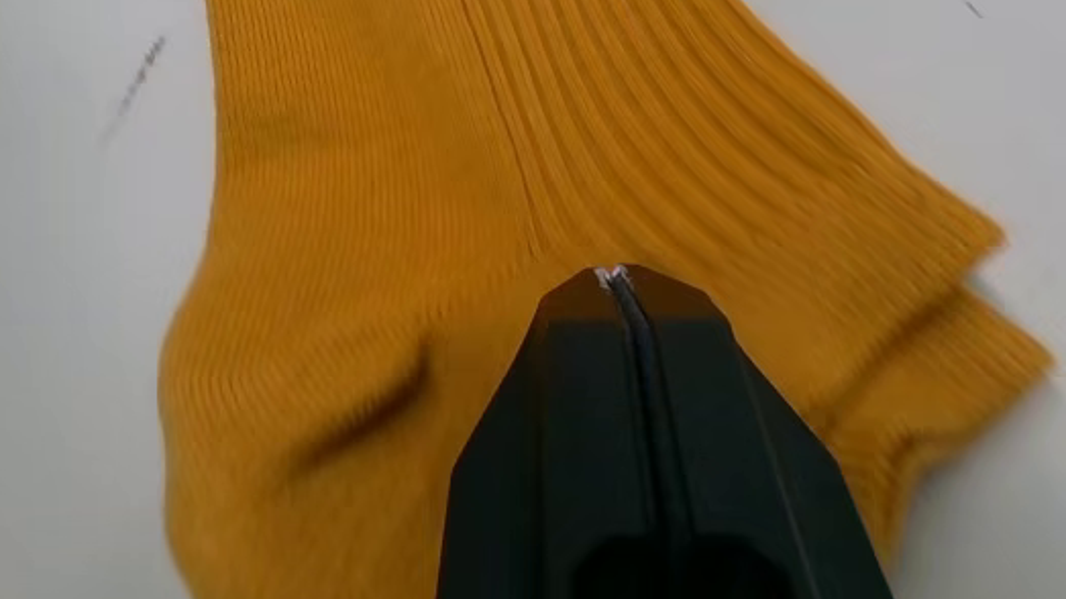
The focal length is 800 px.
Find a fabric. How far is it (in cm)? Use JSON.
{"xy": [496, 86], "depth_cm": 11.8}
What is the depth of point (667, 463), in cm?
6.2
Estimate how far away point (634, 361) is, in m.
0.07
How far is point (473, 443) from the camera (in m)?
0.07
